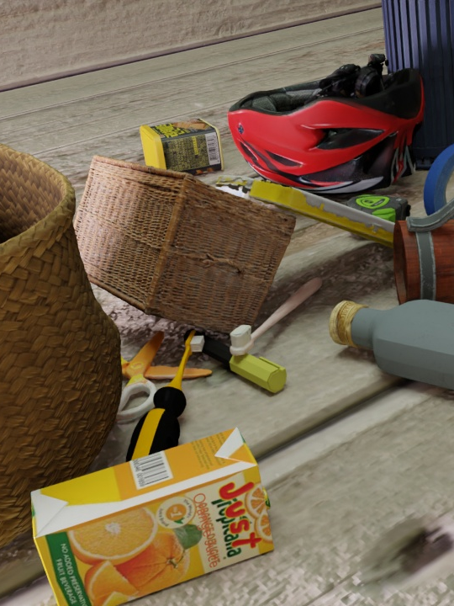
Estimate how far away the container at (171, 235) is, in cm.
68.6
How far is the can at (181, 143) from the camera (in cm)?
120.3
